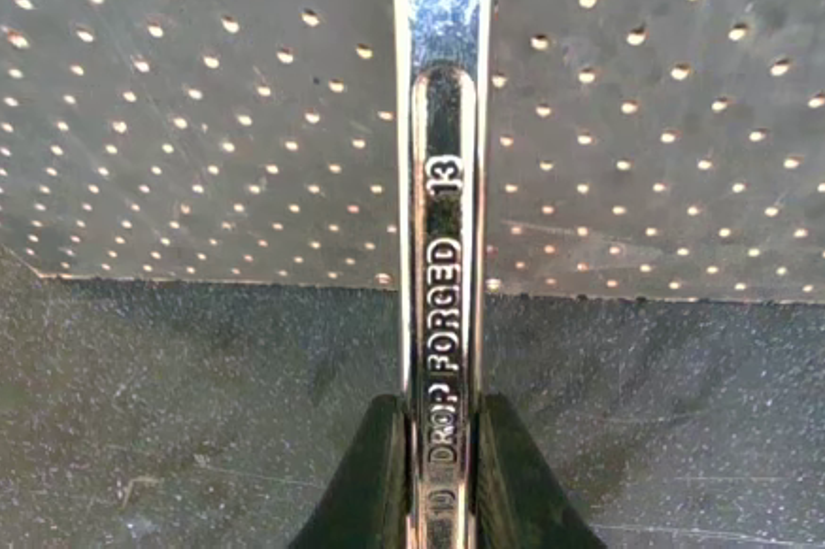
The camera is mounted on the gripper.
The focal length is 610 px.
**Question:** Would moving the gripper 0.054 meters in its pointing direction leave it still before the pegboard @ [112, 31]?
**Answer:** yes

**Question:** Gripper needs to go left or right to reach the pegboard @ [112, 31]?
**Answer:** From what I can see, left.

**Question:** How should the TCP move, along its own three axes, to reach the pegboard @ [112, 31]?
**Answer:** The gripper should go 0.107 meters to the left, 0.040 meters up and 0.121 meters forward.

